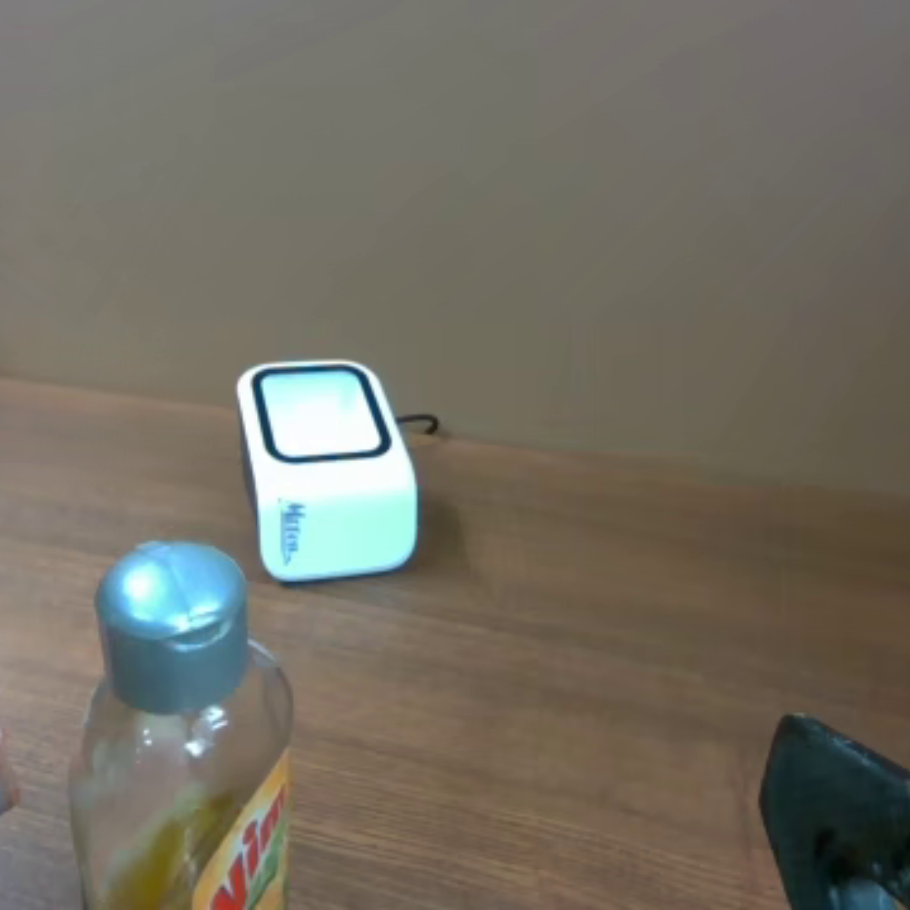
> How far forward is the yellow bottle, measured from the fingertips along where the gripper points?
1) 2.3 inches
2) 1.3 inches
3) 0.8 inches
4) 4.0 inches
1
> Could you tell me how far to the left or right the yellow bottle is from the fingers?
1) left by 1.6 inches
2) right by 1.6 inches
1
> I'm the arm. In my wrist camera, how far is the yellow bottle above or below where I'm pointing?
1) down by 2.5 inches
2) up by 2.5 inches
1
